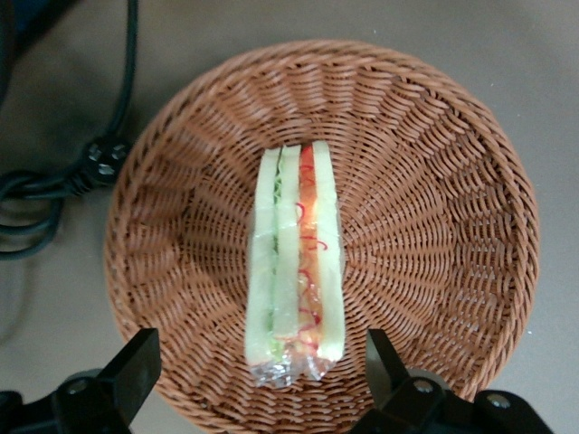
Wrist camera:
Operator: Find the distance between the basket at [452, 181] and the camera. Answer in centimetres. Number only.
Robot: 26.4
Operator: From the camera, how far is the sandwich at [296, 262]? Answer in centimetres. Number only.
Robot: 19.0
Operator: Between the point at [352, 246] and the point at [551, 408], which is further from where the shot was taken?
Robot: point at [551, 408]
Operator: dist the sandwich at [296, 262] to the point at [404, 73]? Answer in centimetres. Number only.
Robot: 13.8
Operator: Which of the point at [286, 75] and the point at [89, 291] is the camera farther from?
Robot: point at [89, 291]
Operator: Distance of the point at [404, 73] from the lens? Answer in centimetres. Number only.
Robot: 22.0
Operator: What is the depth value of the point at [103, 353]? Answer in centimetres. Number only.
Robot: 29.8
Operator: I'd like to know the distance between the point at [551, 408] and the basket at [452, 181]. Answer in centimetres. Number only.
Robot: 23.7
